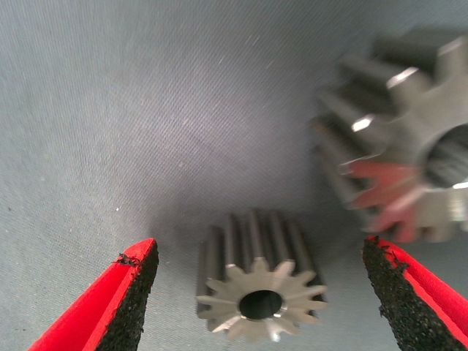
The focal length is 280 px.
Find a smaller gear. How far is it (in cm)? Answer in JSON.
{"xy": [259, 289], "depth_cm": 8.5}
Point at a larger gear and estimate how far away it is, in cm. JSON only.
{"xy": [409, 146], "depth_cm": 6.1}
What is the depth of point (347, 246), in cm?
11.3
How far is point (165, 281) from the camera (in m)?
0.12
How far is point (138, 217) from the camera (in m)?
0.10
